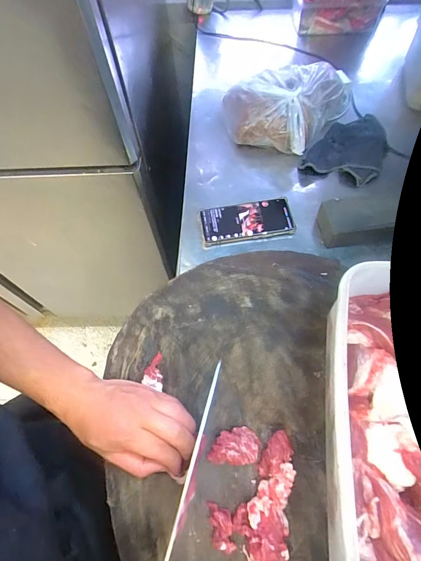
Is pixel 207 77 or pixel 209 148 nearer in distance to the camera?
pixel 209 148

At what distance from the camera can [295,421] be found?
36.2cm

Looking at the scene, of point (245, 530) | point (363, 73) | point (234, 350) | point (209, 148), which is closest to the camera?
point (245, 530)

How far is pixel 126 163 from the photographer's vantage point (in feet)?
1.850

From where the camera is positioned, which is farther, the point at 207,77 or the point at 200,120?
the point at 207,77

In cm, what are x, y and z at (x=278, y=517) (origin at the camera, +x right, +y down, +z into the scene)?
(6.6, 23.0, 31.1)

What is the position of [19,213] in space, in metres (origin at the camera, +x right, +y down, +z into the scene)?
(-0.417, -0.146, 0.698)

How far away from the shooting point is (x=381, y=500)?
27.1 cm

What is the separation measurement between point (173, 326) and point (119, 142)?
1.084 ft

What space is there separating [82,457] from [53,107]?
52.1 centimetres

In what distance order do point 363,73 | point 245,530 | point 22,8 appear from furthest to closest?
point 363,73, point 22,8, point 245,530

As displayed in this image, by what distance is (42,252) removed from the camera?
0.816 m

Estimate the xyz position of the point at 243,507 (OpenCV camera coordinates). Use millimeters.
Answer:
(33, 228, 322)

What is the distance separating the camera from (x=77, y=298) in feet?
3.378

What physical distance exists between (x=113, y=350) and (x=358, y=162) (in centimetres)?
56.5

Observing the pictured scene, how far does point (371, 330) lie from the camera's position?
0.336 meters

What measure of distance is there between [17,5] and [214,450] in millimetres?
632

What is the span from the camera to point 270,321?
0.416 meters

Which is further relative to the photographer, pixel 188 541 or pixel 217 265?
pixel 217 265

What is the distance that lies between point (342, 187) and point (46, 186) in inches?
22.77

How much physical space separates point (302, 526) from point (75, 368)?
0.929ft

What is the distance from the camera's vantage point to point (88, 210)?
2.267 ft

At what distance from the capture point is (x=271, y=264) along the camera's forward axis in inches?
17.67
